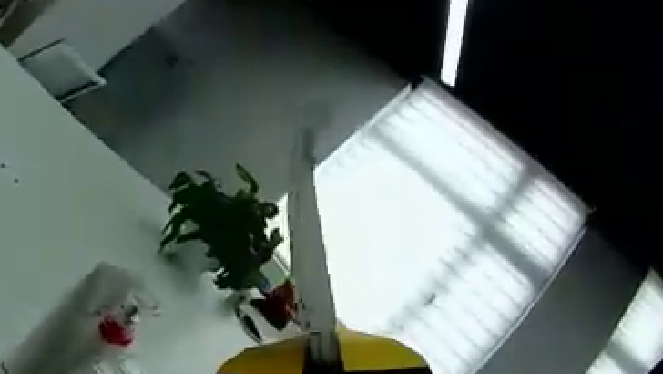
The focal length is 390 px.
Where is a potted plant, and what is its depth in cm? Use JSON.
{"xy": [215, 221], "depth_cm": 99.8}
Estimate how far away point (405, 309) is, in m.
2.282
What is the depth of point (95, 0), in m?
2.343
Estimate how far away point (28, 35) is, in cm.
209.0
